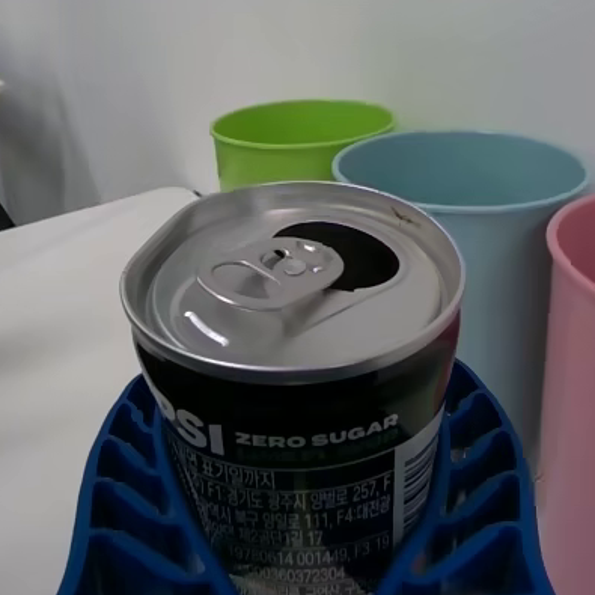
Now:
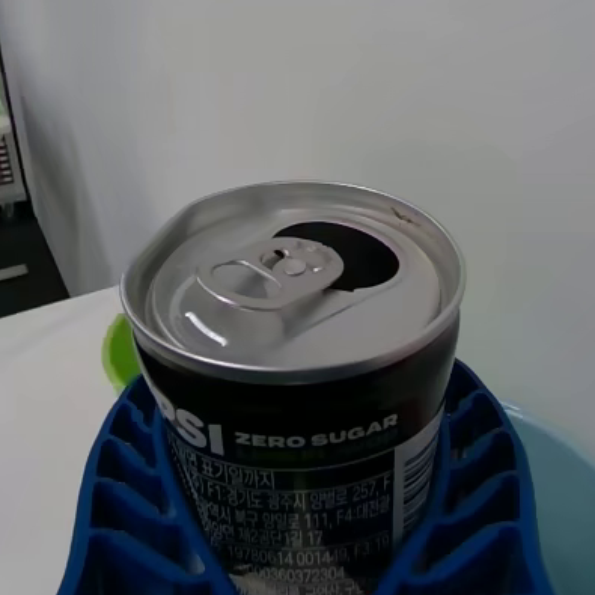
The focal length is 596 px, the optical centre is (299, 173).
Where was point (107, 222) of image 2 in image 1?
[106, 164]
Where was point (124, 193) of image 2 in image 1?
[130, 127]
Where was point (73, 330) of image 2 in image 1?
[111, 221]
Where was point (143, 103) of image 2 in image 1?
[159, 32]
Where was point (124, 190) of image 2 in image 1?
[130, 124]
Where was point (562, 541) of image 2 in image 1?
[521, 194]
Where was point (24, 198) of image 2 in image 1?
out of view
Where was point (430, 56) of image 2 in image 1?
out of view
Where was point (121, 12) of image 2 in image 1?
out of view
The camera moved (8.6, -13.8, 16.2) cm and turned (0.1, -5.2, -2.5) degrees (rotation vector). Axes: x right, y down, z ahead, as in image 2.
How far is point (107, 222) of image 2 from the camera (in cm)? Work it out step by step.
In image 1: (106, 164)
Lens distortion: small
Without the rotation = (106, 164) rotated by (-0.1, 5.2, 2.5) degrees = (165, 158)
Shift in y = 158 - 222 = -64 px
Pixels from centre = 158 - 173 = -15 px
Depth = (focal length × move down - pixels from centre × move ahead) / shift = (596 × (-13.8) - (-15) × 16.2) / (-64) = (-8224.8 - (-243)) / (-64) = -7981.8 / (-64) = 124.7 cm
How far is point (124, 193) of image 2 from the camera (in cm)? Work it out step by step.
In image 1: (130, 127)
Lens distortion: small
Without the rotation = (130, 127) rotated by (-0.1, 5.2, 2.5) degrees = (189, 123)
Shift in y = 123 - 193 = -70 px
Pixels from centre = 123 - 173 = -50 px
Depth = (focal length × move down - pixels from centre × move ahead) / shift = (596 × (-13.8) - (-50) × 16.2) / (-70) = (-8224.8 - (-810)) / (-70) = -7414.8 / (-70) = 105.9 cm
